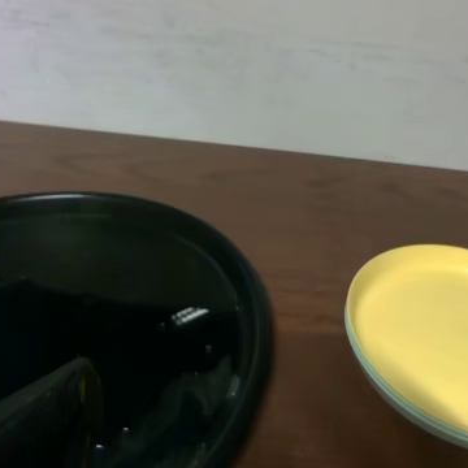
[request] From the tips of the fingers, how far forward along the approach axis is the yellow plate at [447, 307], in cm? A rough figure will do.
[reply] ~22 cm
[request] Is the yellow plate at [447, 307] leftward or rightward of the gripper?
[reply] right
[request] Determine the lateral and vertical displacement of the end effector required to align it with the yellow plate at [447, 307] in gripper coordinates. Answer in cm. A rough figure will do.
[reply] 13 cm right, then 13 cm down
